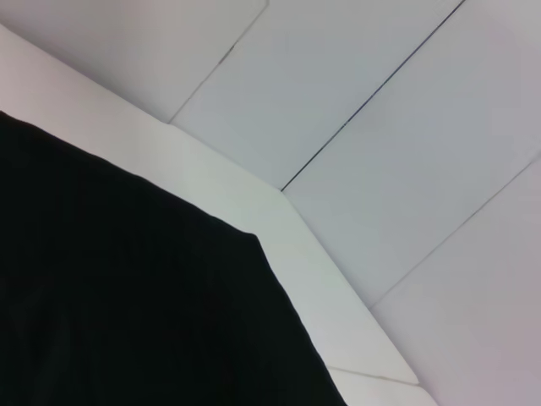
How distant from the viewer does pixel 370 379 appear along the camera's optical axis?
788 mm

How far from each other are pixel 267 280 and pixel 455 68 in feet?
2.171

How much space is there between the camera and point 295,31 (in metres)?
1.019

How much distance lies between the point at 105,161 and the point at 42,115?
92 millimetres

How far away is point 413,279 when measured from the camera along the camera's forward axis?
1.035 m

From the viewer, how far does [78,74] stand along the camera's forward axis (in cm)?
85.4

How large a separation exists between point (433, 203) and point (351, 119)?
0.297m

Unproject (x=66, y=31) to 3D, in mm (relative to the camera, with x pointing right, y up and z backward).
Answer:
(-317, 279, -831)

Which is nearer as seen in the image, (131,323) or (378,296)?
(131,323)

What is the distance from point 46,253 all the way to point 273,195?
2.561 ft

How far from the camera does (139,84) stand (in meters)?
0.943

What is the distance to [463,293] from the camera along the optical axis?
96.7 centimetres

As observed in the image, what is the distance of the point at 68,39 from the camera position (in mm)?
841

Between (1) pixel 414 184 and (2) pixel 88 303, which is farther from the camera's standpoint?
(1) pixel 414 184

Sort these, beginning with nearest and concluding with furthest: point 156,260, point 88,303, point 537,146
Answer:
point 88,303
point 156,260
point 537,146

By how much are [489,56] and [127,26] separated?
28.47 inches

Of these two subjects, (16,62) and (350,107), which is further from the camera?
(350,107)

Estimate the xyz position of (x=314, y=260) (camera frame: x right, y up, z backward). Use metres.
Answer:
(0.100, -0.110, -1.047)

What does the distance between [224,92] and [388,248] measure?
46.9 centimetres

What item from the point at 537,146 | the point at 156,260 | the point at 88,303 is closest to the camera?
the point at 88,303

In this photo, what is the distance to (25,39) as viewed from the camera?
0.809 m

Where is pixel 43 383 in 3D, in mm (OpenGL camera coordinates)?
(-147, -118, -346)

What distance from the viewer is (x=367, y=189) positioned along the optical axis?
115.8 cm
